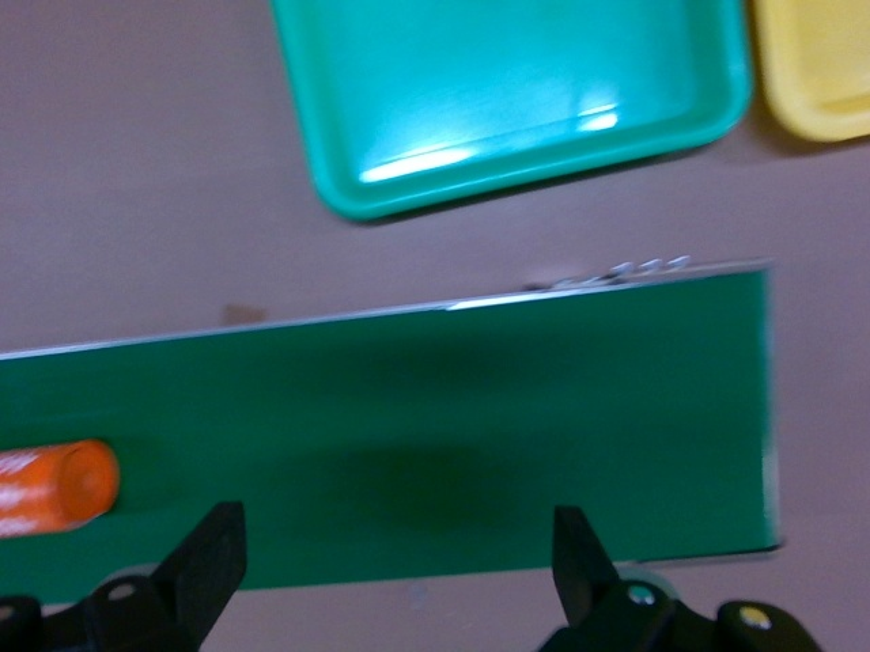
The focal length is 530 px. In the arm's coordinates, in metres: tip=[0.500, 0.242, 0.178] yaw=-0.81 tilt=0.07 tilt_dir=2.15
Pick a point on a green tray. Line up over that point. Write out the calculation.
Green tray: pixel (405, 442)
Where the gripper would land: (431, 418)
Gap right in the image ≈ -0.015 m
Gap up in the image ≈ -0.012 m
Image right, in the arm's axes = (cos(yaw), sin(yaw)) = (cos(-0.81), sin(-0.81)) = (0.689, -0.724)
Image up, in the arm's axes = (-sin(yaw), cos(yaw)) = (0.724, 0.689)
Move = gap right * image right + gap up * image up = -0.015 * (0.689, -0.724) + (-0.012) * (0.724, 0.689) = (-0.019, 0.003) m
New position = tip + move = (0.500, 0.242) + (-0.019, 0.003) = (0.481, 0.245) m
Distance to move = sqrt((-0.019)^2 + 0.003^2) = 0.019 m
Lined up before the move (within 0.02 m)? 0.019 < 0.02, so yes
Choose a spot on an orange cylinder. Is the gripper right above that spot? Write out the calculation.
Orange cylinder: pixel (56, 488)
Where the gripper would land: (431, 418)
Gap right in the image ≈ -0.186 m
Gap up in the image ≈ -0.027 m
Image right, in the arm's axes = (cos(yaw), sin(yaw)) = (cos(-0.81), sin(-0.81)) = (0.689, -0.724)
Image up, in the arm's axes = (-sin(yaw), cos(yaw)) = (0.724, 0.689)
Move = gap right * image right + gap up * image up = -0.186 * (0.689, -0.724) + (-0.027) * (0.724, 0.689) = (-0.148, 0.116) m
New position = tip + move = (0.500, 0.242) + (-0.148, 0.116) = (0.352, 0.358) m
Distance to move = sqrt((-0.148)^2 + 0.116^2) = 0.188 m
Lined up (within 0.02 m)? 0.188 >= 0.02, so no
